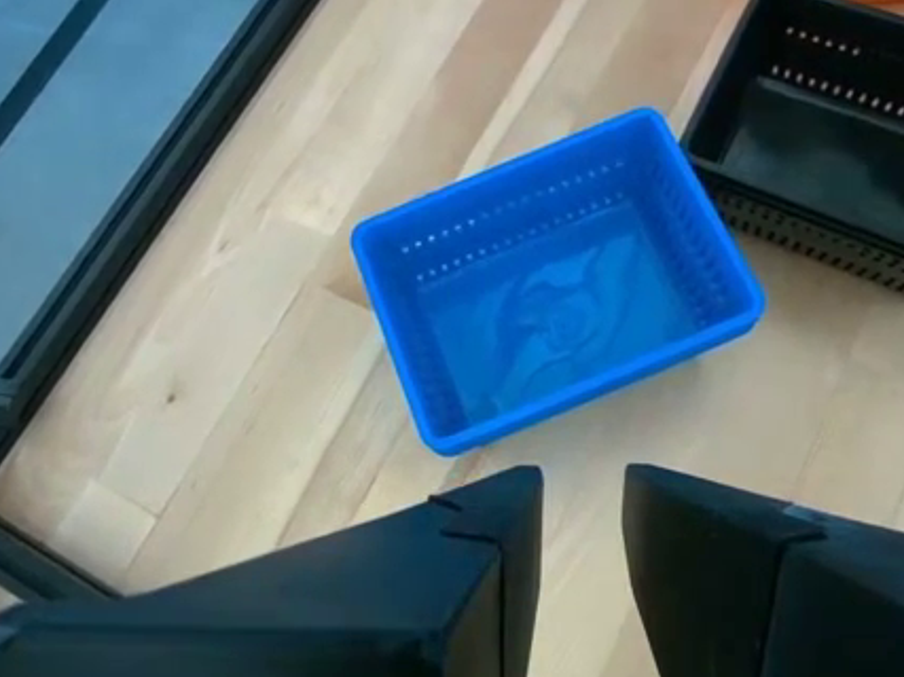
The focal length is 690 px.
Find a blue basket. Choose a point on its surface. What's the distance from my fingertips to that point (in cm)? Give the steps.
Where the fingertips would meet: pixel (583, 502), depth ≈ 11.0 cm
Blue basket: pixel (557, 282), depth ≈ 36.6 cm
Ahead = object depth - fingertip depth = 36.6 - 11.0 = 25.6 cm
Right of the fingertips ≈ 1.0 cm
Down from the fingertips ≈ -7.2 cm
Straight-line distance = √(ahead² + right² + down²) = √(25.6² + 1.0² + (-7.2)²) = 26.6 cm
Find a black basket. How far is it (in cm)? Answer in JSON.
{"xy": [890, 134], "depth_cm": 38.1}
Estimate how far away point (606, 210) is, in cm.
36.8
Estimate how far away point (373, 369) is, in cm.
37.3
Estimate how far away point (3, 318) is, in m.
1.276
